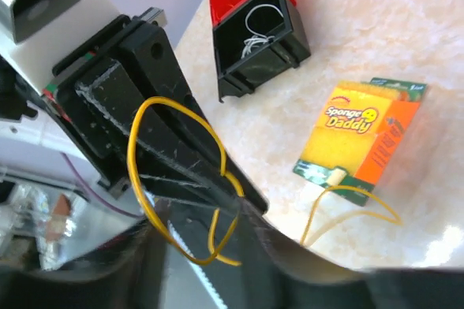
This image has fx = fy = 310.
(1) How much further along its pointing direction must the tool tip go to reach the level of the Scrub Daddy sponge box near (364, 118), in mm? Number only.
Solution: 167
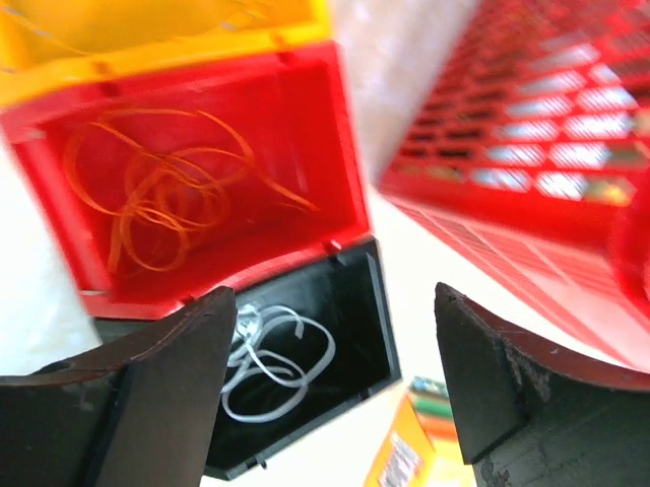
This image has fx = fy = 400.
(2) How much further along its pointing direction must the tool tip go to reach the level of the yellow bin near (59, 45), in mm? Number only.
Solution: 152
